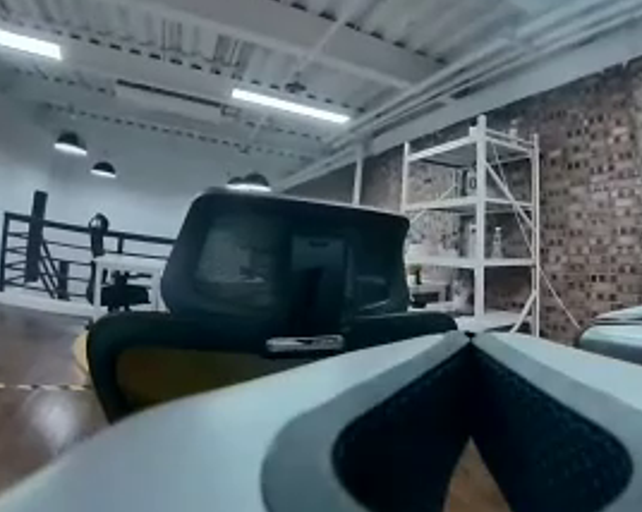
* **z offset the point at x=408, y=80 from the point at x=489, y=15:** 0.9 m
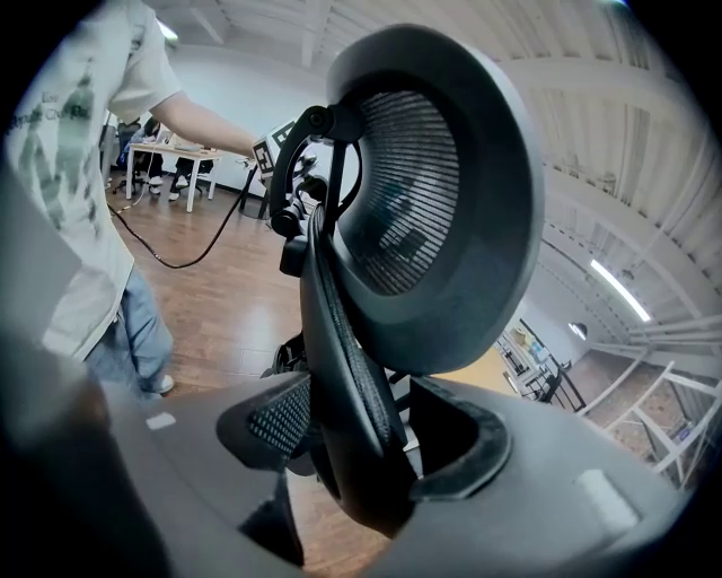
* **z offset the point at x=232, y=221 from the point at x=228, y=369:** 1.2 m
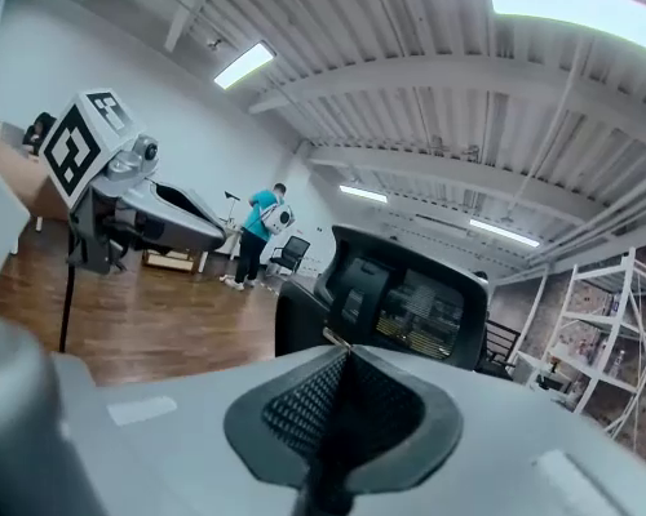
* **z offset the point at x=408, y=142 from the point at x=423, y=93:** 1.0 m
